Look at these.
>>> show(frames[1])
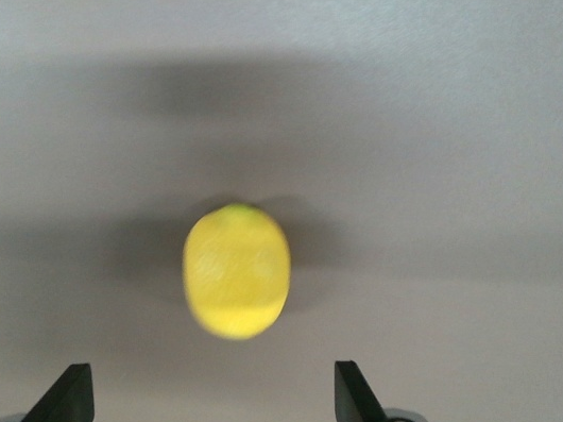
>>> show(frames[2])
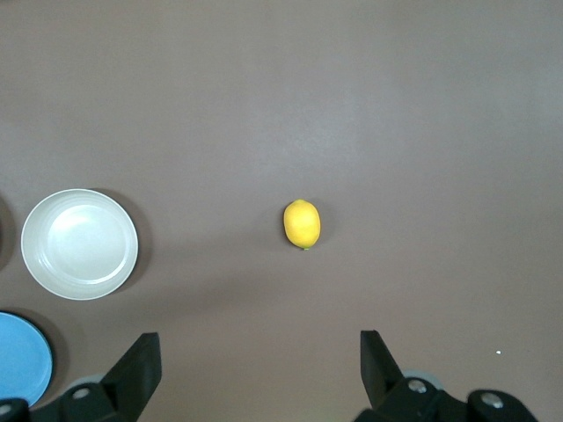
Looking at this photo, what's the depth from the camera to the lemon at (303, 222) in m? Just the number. 0.583
